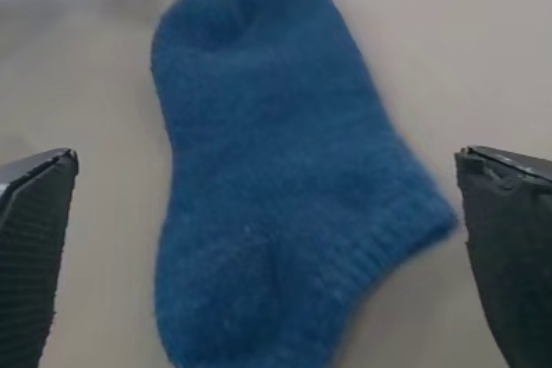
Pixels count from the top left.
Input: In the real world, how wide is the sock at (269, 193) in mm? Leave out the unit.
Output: 88
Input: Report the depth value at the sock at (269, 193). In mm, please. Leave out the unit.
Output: 178
